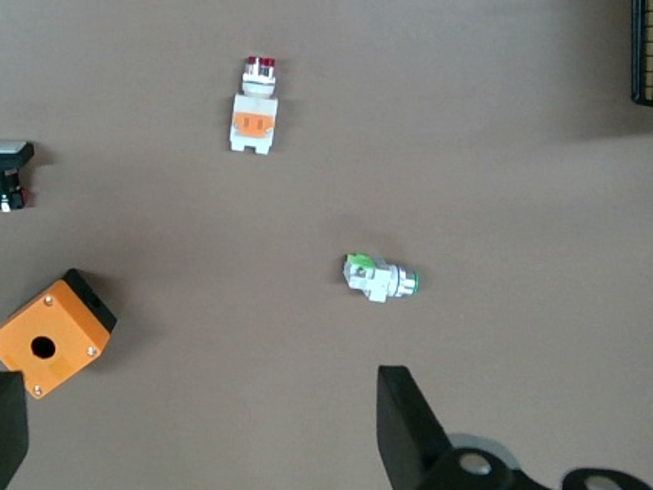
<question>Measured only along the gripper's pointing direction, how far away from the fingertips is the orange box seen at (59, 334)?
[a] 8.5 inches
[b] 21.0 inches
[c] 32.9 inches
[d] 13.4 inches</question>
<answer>[d] 13.4 inches</answer>
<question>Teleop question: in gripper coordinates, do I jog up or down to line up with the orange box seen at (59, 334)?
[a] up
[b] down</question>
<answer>[b] down</answer>
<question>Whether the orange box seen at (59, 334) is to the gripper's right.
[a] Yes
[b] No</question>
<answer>[b] No</answer>
